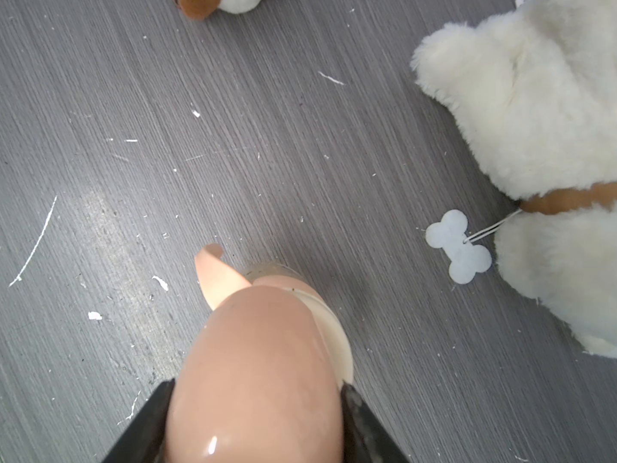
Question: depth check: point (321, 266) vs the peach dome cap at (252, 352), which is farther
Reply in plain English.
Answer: Looking at point (321, 266) and the peach dome cap at (252, 352), the one further back is point (321, 266).

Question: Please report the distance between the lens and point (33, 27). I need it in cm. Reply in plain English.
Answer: The camera sees point (33, 27) at a depth of 20.7 cm.

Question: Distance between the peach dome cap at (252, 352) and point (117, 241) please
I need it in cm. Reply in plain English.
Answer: The Euclidean distance from the peach dome cap at (252, 352) to point (117, 241) measures 20.1 cm.

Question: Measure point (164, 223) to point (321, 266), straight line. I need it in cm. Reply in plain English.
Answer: A string stretched from point (164, 223) to point (321, 266) would measure 13.5 cm.

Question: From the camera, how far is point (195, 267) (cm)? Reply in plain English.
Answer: Point (195, 267) lies at roughly 22.8 cm from the camera.

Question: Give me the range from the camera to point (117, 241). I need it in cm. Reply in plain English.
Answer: The z-distance from the camera to point (117, 241) is 21.7 cm.

